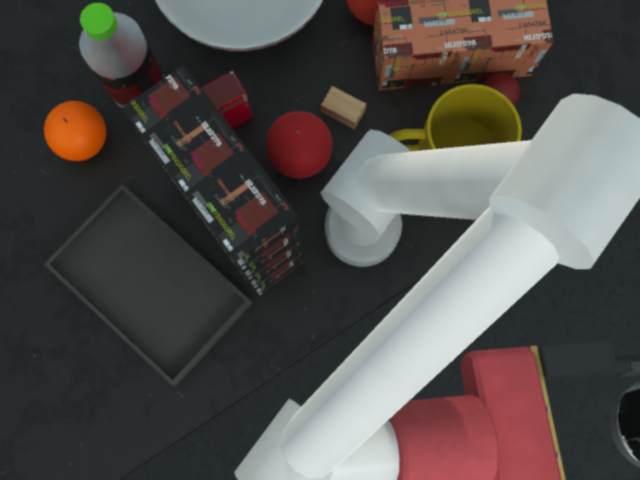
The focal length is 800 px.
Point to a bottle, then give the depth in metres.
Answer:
(117,53), 0.738 metres

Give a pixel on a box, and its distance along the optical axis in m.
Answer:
[457,40], 0.782 m

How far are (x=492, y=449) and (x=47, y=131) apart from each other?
0.534 metres

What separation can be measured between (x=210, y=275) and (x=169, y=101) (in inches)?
9.59

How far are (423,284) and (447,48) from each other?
40.0 cm

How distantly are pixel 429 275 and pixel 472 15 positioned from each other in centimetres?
42.7

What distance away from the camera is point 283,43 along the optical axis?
2.870ft

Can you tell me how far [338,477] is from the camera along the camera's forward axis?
55.1 cm

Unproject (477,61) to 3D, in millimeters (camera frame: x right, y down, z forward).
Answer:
(161, -182, 811)

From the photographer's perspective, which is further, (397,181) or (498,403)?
(498,403)

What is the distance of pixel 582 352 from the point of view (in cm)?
62.8

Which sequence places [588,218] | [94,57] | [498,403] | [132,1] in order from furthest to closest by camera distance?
[132,1]
[94,57]
[498,403]
[588,218]

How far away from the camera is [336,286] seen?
32.45 inches

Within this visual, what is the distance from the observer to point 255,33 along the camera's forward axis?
0.867m

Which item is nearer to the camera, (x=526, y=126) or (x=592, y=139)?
(x=592, y=139)

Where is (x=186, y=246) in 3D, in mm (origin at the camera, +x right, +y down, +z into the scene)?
(-137, 7, 814)

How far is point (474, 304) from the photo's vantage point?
1.392 ft

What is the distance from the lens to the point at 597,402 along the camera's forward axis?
4.865ft

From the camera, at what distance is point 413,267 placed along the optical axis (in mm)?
828
